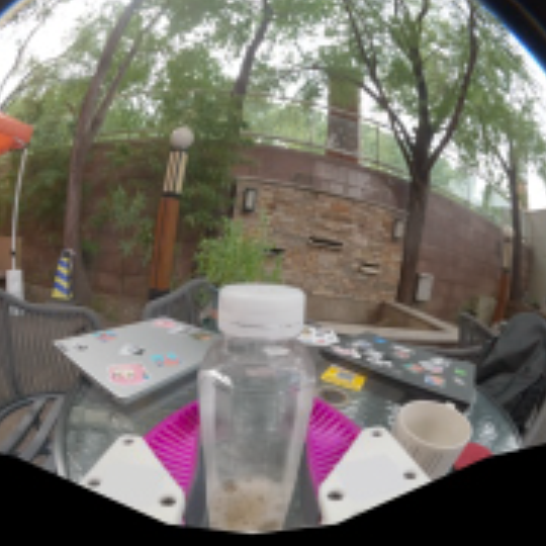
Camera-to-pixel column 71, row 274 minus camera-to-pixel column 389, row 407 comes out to 2.0 meters.
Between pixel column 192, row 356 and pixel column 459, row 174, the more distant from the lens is pixel column 459, row 174.
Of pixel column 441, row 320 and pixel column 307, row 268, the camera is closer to pixel column 307, row 268.
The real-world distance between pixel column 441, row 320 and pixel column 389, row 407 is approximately 5.0 meters.
